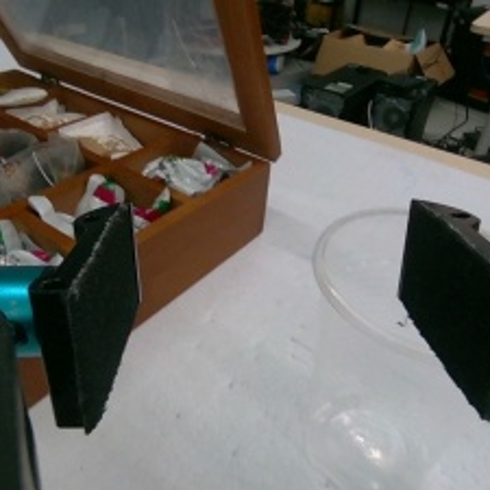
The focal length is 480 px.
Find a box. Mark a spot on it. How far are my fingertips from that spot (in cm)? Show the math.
Where the fingertips would meet: at (270, 288), depth ≈ 11.2 cm
Box: at (366, 49), depth ≈ 231.5 cm
Forward = object depth − fingertip depth = 231.5 − 11.2 = 220.3 cm
Right of the fingertips ≈ 65.0 cm
Down from the fingertips ≈ -104.6 cm
Distance = √(forward² + right² + down²) = √(220.3² + 65.0² + (-104.6)²) = 252.4 cm
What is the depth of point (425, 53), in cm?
234.0
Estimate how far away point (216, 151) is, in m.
0.30
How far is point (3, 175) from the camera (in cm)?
26.2
